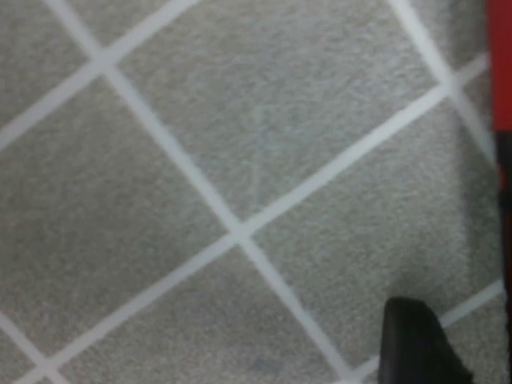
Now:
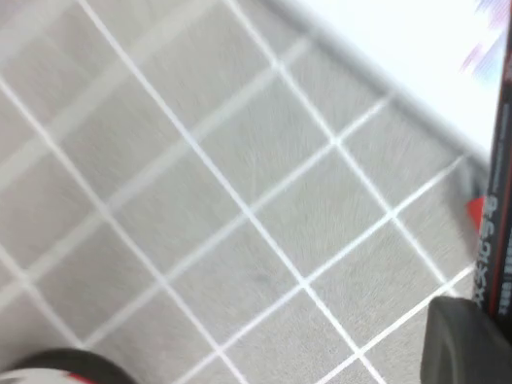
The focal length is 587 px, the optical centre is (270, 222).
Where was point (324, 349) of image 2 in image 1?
out of view
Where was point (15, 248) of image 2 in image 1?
out of view
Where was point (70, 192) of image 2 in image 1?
out of view
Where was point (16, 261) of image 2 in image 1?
out of view
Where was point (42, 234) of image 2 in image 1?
out of view
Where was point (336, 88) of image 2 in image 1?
out of view
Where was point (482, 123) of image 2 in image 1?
out of view
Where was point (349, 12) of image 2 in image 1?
out of view
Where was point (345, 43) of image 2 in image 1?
out of view
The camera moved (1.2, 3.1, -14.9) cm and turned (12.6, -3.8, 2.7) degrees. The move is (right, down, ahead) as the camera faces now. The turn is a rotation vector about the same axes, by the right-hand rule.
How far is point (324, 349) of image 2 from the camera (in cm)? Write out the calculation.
Match in image 1: out of view, so can't triangulate
Estimated depth ≈ 26.3 cm
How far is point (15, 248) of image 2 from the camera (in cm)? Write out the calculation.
Match in image 1: out of view, so can't triangulate
Estimated depth ≈ 26.5 cm
